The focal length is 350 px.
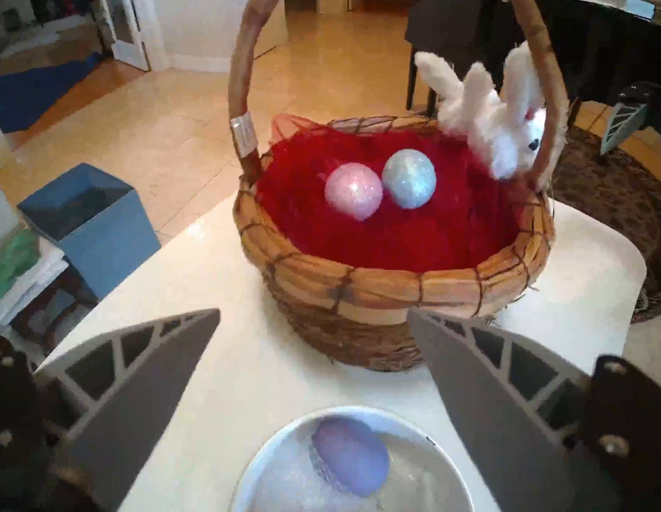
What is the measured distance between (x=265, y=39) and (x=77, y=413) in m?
3.605

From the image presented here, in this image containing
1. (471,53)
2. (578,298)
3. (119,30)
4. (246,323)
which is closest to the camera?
(246,323)

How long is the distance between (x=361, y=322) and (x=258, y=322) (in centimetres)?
14.3

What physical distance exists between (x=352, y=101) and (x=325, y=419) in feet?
8.045

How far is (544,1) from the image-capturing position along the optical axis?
761mm

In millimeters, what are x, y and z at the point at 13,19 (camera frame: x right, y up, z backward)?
(-3920, 2839, -3023)

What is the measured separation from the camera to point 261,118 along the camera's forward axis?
219.0 centimetres

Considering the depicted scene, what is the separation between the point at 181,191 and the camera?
169.0cm

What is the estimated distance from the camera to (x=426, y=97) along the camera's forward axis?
240.8cm

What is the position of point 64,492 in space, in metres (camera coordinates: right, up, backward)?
(-0.046, -0.043, -0.050)

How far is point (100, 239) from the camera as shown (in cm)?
109.2

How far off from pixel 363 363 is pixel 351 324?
7.3 cm

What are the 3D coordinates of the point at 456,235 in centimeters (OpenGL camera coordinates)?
(9.0, 1.4, -24.5)

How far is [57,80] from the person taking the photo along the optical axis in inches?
108.29

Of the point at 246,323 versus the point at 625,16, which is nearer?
the point at 246,323

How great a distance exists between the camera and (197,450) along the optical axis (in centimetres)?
24.7

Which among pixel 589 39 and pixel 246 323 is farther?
pixel 589 39

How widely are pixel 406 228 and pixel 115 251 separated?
1242mm

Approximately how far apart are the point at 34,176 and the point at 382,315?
8.024 ft

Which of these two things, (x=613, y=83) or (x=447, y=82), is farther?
(x=613, y=83)

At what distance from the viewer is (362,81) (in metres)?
2.584

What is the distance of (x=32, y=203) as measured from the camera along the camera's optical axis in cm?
113.7

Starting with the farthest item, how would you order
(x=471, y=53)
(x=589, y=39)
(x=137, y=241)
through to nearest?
1. (x=137, y=241)
2. (x=471, y=53)
3. (x=589, y=39)
